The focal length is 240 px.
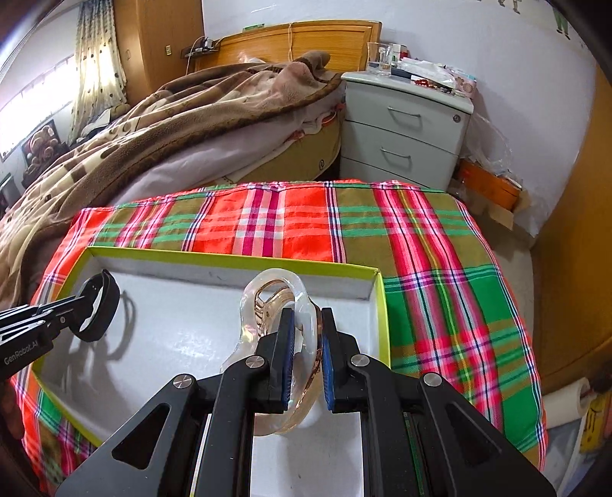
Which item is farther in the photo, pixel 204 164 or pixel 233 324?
pixel 204 164

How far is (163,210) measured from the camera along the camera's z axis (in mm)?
237

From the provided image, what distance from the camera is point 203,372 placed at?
5.12 inches

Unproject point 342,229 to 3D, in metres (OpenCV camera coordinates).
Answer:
(0.034, -0.024, 0.208)

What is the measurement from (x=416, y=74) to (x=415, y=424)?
90.7 centimetres

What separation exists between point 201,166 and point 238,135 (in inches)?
4.31

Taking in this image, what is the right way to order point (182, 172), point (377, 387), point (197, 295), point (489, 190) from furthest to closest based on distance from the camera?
1. point (489, 190)
2. point (182, 172)
3. point (197, 295)
4. point (377, 387)

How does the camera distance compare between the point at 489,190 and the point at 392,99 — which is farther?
the point at 489,190

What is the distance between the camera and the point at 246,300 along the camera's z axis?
0.123 metres

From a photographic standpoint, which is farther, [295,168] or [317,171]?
[317,171]

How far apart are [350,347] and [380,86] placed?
0.715 m

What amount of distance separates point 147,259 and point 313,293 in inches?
5.46

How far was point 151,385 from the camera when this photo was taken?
0.120 m

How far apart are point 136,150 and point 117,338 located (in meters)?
0.423

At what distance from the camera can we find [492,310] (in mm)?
146

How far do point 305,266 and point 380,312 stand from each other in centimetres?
5.4

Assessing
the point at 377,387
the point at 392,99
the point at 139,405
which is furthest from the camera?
the point at 392,99

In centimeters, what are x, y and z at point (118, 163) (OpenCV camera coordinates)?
(-38.5, -19.5, 34.6)

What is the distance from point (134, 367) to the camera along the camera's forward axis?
126 mm

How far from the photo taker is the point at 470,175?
2.330ft

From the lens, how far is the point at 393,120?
1.903 feet

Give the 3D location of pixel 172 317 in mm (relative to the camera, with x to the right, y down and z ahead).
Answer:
(-100, 46, 154)

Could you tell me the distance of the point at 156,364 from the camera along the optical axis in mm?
130
